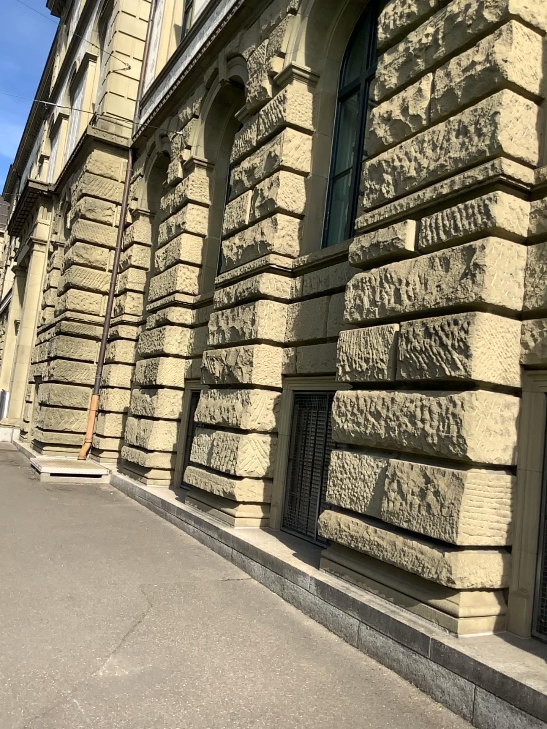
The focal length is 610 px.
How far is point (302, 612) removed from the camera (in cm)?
455

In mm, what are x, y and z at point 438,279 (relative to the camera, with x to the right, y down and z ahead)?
(1176, -549, 4289)

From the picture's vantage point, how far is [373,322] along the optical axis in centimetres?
482

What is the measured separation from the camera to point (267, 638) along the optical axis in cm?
409

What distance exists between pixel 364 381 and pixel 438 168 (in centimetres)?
172

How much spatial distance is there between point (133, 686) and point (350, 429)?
2.45 metres

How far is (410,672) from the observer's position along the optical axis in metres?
3.70

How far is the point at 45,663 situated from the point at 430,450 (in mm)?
2640

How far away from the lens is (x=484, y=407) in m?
3.88

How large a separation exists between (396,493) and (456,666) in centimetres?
117

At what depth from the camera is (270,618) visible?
4.42 m

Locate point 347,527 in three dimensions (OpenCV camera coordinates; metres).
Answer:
(0.59, 1.35, 4.79)

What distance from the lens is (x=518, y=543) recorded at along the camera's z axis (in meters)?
3.83

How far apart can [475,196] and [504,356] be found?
116 centimetres

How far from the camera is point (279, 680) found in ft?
11.6

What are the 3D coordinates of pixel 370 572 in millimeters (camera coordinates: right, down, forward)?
(733, 1616, 4539)

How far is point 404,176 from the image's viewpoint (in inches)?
193
